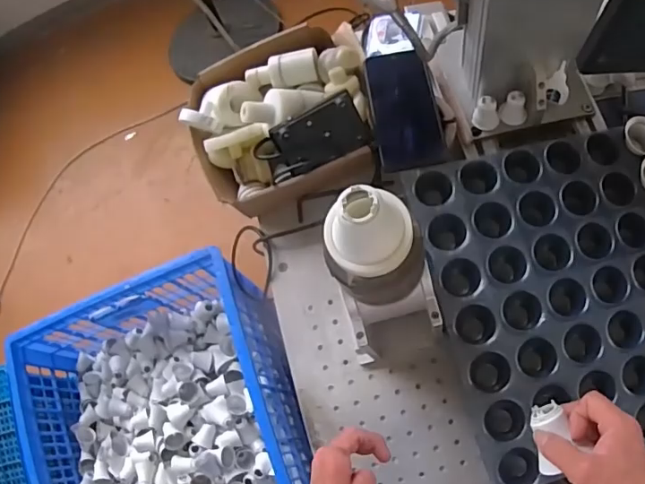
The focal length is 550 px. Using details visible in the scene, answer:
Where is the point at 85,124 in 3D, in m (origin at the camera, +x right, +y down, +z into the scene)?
(-0.875, -0.439, 1.850)

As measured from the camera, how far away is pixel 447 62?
0.67 metres

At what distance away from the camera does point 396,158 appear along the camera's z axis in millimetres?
941

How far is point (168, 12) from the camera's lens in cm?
184.7

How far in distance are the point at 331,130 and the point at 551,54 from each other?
0.863ft

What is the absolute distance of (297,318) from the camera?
2.172 ft

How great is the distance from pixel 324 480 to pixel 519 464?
22.4 centimetres

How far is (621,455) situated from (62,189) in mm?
1925

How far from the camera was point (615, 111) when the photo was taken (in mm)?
650

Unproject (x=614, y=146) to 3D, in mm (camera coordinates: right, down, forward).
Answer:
(348, -125, 598)

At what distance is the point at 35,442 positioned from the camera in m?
1.12

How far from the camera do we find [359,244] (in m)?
0.38

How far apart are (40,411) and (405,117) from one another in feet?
3.76

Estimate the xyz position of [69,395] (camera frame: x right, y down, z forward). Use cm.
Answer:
(-74.3, 40.6, 142.1)

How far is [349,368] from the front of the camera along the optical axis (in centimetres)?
62.9

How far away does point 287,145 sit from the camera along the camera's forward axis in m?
0.62
